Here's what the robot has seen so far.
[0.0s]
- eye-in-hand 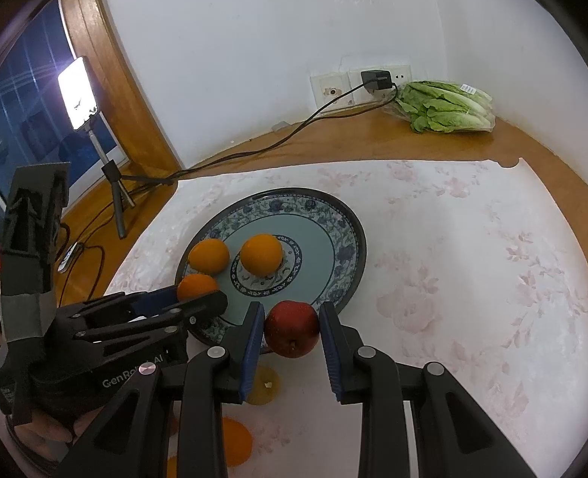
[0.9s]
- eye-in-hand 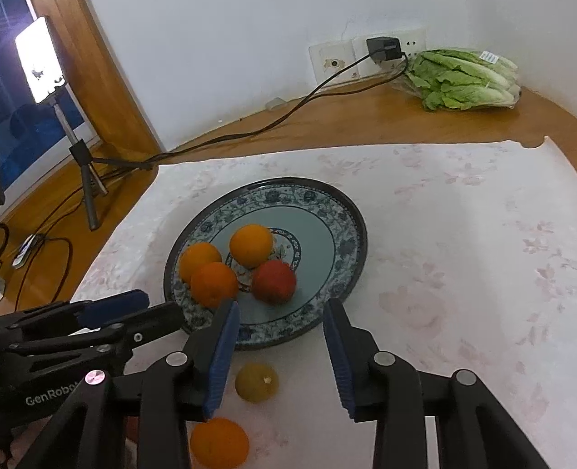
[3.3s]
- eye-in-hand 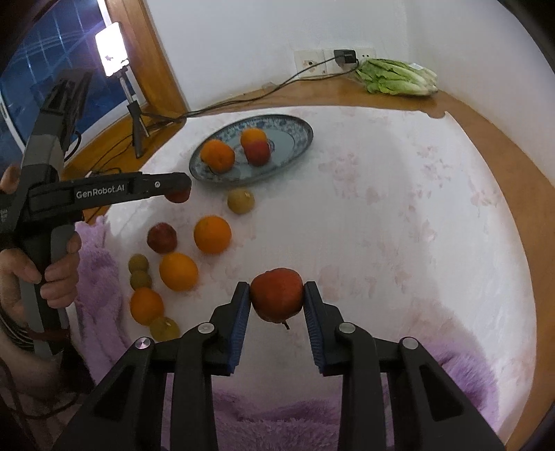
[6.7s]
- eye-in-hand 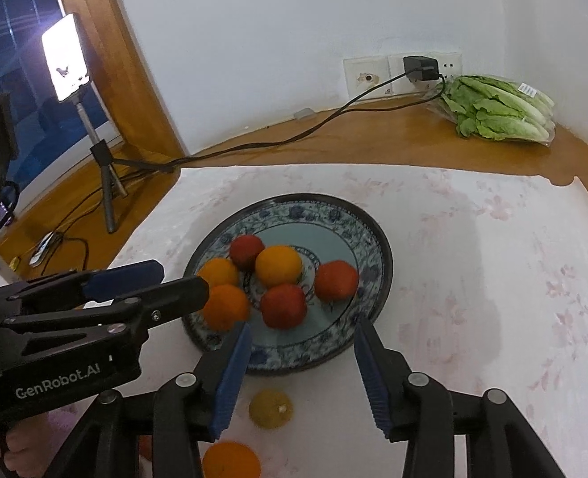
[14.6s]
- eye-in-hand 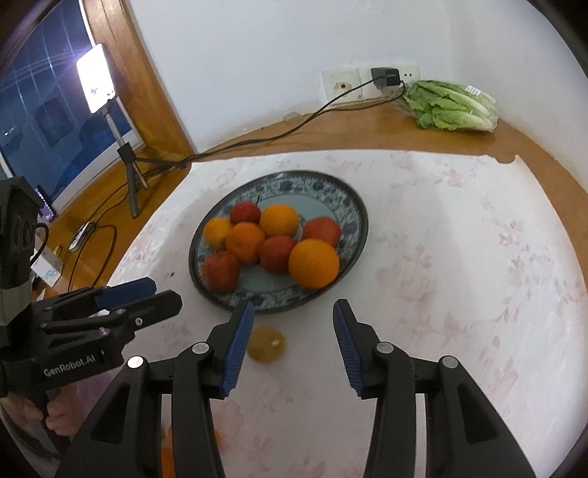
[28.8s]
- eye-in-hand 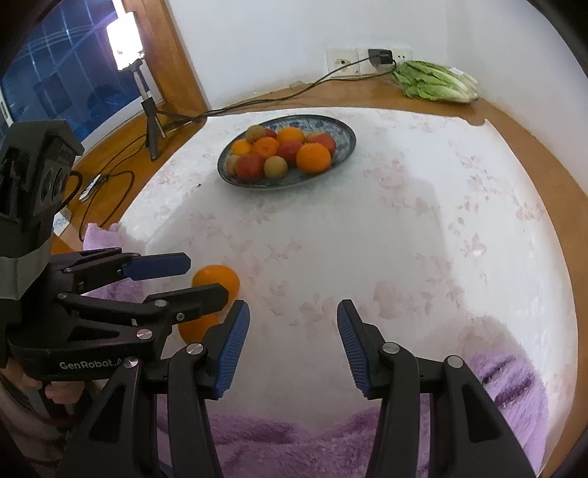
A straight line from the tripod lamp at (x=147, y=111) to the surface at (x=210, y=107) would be 17.1 centimeters long.
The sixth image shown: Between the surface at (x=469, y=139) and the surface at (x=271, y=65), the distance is 48.1 centimeters.
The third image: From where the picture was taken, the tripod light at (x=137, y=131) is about 40.3 centimeters away.
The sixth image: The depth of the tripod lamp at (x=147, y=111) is 36.9 centimeters.
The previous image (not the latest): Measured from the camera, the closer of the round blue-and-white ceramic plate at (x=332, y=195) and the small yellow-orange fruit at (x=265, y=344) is the small yellow-orange fruit.
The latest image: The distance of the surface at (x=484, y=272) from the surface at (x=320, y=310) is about 14.5 centimeters.
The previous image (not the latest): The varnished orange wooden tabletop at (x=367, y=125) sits 35.5 centimeters from the camera.
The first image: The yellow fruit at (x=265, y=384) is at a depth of 12.0 centimeters.
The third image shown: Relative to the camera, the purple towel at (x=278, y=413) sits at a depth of 9.1 centimeters.
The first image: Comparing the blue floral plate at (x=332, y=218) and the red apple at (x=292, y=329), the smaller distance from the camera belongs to the red apple.
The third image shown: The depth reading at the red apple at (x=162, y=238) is 19.3 centimeters.
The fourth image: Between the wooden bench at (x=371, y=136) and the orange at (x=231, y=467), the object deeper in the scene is the wooden bench.
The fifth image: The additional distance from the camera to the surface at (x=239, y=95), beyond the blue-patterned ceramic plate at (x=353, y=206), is 19.1 centimeters.
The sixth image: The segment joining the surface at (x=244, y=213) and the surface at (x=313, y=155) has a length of 9.2 centimeters.
